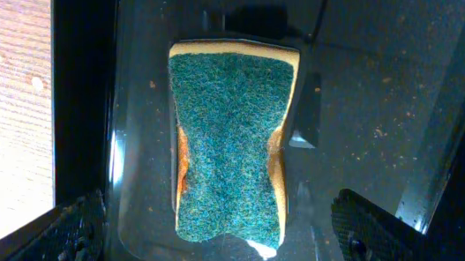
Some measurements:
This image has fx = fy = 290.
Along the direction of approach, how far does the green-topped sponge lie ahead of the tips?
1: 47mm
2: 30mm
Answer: 2
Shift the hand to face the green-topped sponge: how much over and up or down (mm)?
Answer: right by 6mm, then up by 2mm
